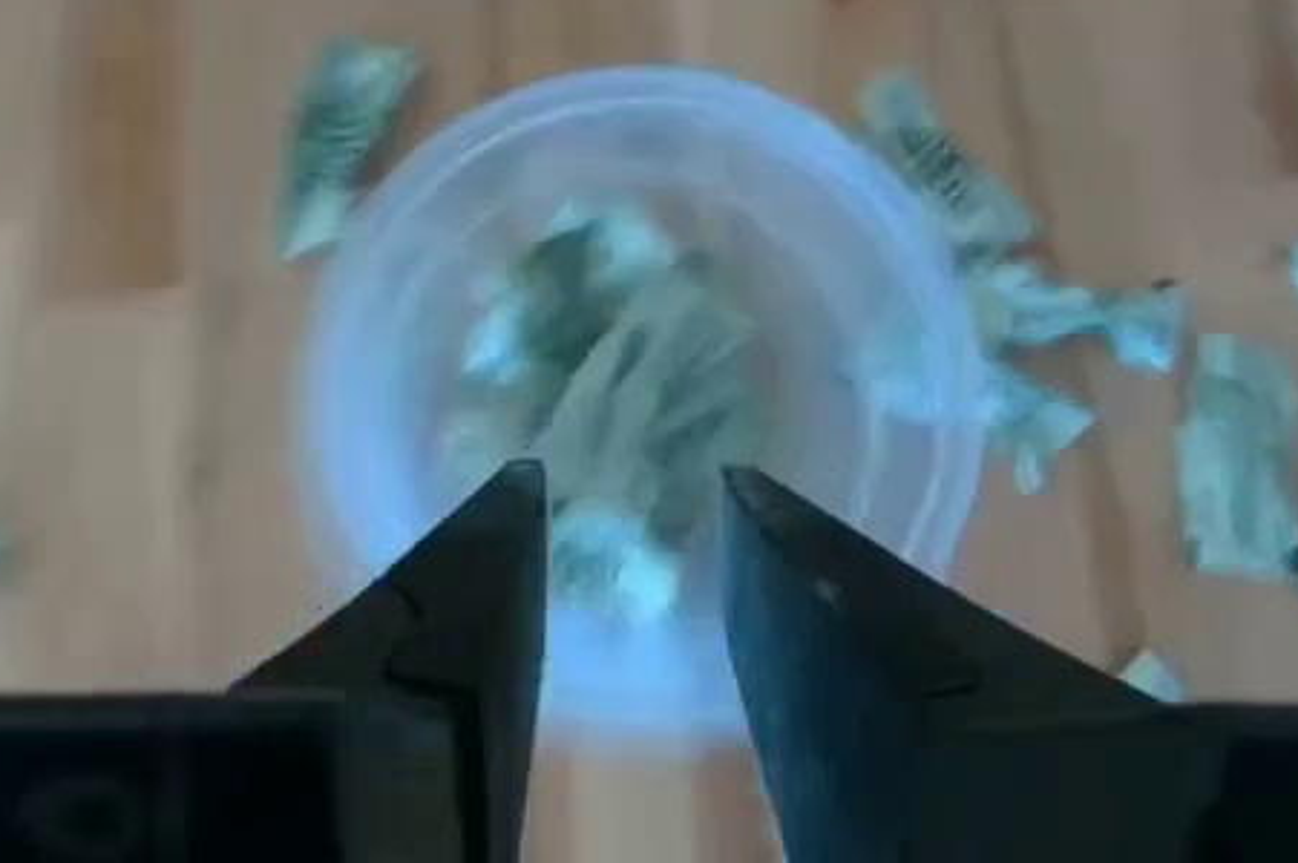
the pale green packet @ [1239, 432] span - 6.1 centimetres
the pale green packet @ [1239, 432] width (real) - 3.0 centimetres
